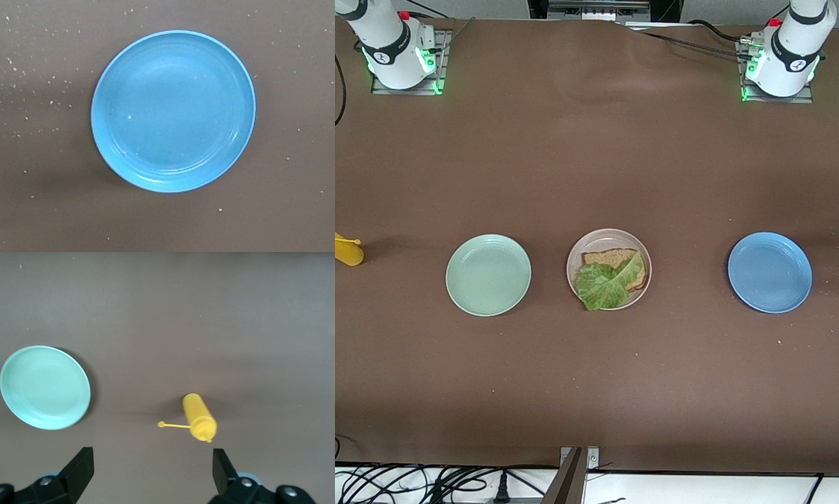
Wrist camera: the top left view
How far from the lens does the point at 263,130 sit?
539mm

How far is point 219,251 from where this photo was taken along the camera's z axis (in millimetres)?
576

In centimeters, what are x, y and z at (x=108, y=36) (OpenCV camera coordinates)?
(-7.0, -10.3, 47.0)

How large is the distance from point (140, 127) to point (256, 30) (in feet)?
0.596

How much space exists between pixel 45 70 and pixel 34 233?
0.724 feet

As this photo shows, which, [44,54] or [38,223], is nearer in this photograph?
[44,54]

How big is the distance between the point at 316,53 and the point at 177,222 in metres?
0.283

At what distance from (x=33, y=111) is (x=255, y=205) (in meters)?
0.327

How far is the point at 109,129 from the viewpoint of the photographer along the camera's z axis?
19.23 inches

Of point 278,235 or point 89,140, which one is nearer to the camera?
point 89,140

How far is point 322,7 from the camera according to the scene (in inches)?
20.09

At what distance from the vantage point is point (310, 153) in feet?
1.840

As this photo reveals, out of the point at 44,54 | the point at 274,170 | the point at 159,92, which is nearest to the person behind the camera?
the point at 44,54

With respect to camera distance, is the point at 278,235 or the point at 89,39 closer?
the point at 89,39

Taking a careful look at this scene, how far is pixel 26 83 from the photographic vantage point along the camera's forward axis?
0.464 metres

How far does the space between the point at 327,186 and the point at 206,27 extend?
285mm

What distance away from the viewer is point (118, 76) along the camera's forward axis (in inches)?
18.55

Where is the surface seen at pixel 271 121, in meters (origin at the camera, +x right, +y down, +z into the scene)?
(0.133, -0.004, 0.537)

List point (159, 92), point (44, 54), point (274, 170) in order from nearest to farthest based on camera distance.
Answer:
point (44, 54) → point (159, 92) → point (274, 170)

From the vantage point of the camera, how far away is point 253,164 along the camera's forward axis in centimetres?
54.9

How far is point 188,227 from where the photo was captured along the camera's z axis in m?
0.556

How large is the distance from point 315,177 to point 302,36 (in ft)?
0.636

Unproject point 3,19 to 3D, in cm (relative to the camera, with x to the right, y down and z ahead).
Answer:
(-18.5, -11.9, 44.3)
